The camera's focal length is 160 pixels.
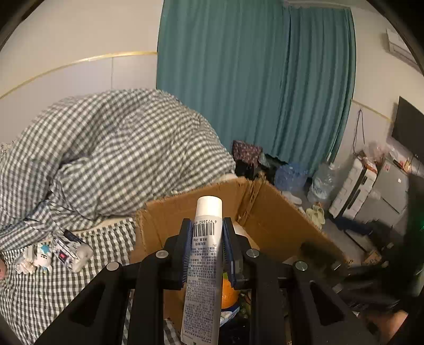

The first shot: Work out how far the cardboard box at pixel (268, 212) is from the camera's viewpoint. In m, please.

Around 0.328 metres.

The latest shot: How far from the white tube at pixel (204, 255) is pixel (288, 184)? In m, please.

Around 1.676 metres.

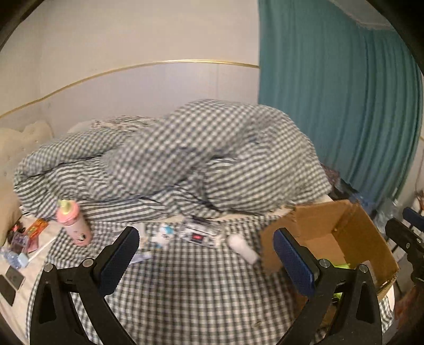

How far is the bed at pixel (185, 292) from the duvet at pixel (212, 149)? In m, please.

Around 0.365 metres.

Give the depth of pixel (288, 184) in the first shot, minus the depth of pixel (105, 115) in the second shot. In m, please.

0.452 metres.

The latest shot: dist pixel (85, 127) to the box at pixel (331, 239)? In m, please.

Around 1.370 metres.

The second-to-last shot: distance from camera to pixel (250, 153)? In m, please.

Around 1.899 metres.

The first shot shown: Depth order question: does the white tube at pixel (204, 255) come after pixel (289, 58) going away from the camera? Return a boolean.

False

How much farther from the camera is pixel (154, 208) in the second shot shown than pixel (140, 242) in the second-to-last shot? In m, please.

0.292 metres.

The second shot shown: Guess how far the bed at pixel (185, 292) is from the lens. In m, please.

Around 0.316 metres.

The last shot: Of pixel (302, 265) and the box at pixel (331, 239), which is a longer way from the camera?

The box at pixel (331, 239).

